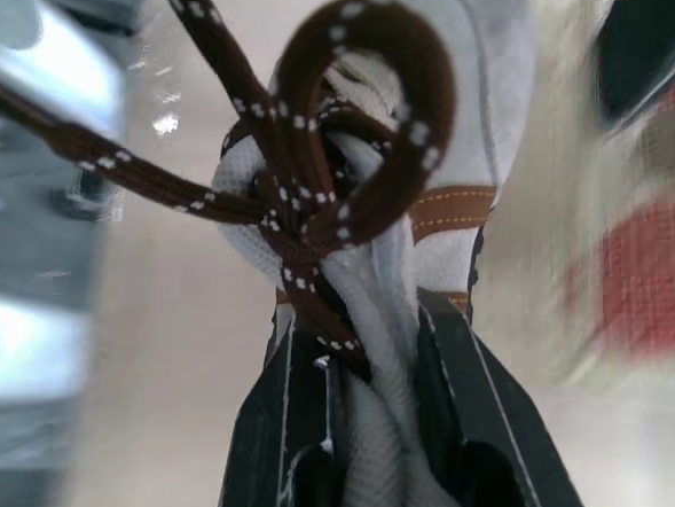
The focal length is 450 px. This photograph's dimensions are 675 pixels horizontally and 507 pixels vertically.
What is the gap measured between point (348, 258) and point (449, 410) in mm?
24

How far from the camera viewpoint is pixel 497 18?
3.71 inches

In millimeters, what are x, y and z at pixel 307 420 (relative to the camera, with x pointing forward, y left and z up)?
(56, 4, -21)

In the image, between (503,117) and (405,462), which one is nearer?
(405,462)

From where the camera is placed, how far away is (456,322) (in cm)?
6.8

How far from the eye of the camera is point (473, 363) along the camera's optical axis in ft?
0.206

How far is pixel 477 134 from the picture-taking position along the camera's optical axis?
96 mm

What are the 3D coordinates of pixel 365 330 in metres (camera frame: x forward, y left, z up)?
(0.065, -0.004, -0.011)

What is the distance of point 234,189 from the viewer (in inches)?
2.61

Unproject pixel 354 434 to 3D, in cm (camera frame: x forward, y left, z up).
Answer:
(6.1, -0.2, -2.5)

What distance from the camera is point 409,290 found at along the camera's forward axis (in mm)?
67

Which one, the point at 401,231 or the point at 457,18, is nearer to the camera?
the point at 401,231

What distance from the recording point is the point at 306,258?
6.3cm

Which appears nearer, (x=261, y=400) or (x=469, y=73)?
(x=261, y=400)

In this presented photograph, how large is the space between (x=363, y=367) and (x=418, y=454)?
0.014 metres

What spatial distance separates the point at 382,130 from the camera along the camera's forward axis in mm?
68

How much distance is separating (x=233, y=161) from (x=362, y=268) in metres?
0.025

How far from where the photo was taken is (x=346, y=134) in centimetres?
6.9

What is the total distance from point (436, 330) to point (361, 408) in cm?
1.6
